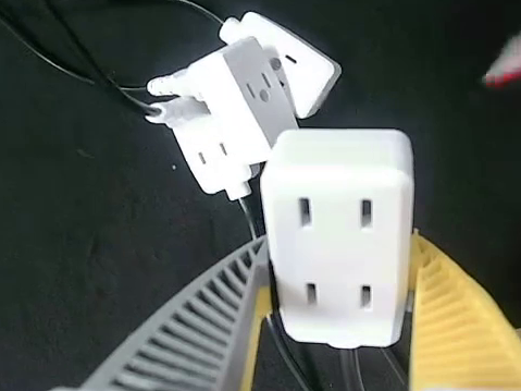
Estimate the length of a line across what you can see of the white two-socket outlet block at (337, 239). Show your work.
Actual size ≈ 3.2 cm
Edges: (269, 239), (409, 239)
Size in the image = 409 - 269 = 140 px
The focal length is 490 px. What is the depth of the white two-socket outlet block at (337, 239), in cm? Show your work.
Distance = focal length × actual size / size in the image = 490 × 3.2 / 140 = 11.2 cm
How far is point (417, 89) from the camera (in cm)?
23.8
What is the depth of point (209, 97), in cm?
21.1
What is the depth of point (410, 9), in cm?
23.2
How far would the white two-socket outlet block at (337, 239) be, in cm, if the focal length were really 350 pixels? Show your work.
Distance = focal length × actual size / size in the image = 350 × 3.2 / 140 = 8.0 cm
